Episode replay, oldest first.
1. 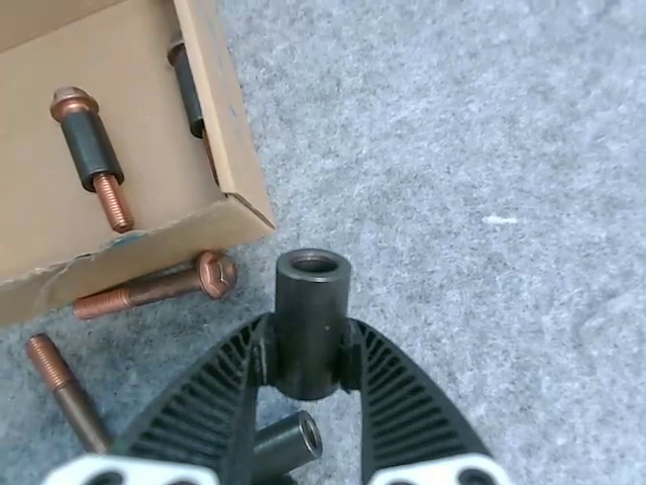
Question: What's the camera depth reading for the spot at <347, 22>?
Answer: Roughly 22.0 centimeters.

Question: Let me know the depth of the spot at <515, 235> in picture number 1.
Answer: About 18.4 centimeters.

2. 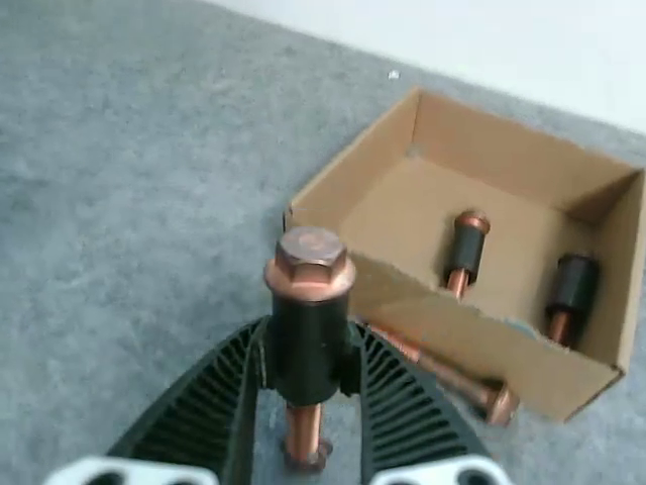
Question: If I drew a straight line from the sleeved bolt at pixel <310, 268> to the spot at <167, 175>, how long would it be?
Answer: It comes to 23.3 centimeters.

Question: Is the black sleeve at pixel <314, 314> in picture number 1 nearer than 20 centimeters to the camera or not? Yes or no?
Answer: yes

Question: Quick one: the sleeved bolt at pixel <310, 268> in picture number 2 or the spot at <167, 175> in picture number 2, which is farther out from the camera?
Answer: The spot at <167, 175> in picture number 2 is the farther one.

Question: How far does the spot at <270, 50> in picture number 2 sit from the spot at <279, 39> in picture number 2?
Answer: roughly 2.6 centimeters

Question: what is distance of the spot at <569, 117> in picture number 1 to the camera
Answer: Around 19.1 centimeters.

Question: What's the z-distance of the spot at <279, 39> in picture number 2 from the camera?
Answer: 46.4 centimeters from the camera.

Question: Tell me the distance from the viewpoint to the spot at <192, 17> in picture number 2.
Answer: That's 48.3 centimeters.

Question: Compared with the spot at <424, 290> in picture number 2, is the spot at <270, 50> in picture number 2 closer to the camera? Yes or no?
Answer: no

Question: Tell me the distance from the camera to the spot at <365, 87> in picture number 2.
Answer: 41.3 centimeters from the camera.

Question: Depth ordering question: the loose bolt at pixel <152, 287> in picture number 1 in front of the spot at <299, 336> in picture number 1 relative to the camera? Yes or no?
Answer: no

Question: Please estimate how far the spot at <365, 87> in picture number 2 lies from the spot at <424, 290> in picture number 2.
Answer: Around 27.3 centimeters, point to point.

